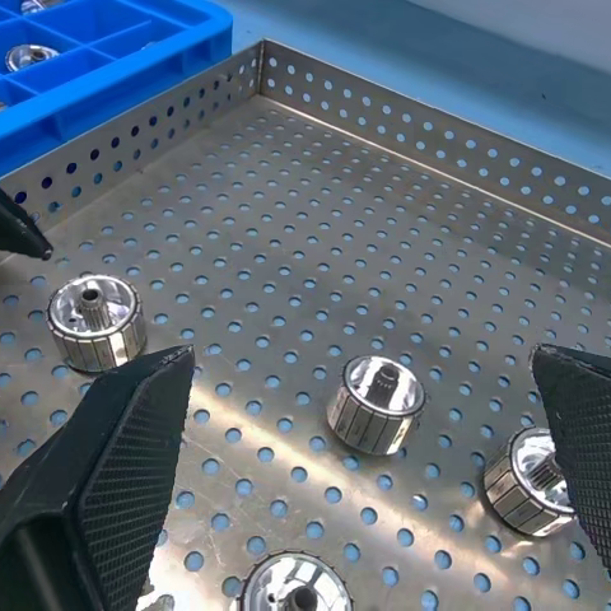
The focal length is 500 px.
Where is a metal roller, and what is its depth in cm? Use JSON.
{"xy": [96, 321], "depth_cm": 21.7}
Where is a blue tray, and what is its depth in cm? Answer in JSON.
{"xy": [103, 73], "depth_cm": 30.0}
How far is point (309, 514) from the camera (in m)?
0.198
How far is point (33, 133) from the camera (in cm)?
26.0
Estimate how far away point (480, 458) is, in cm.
23.1
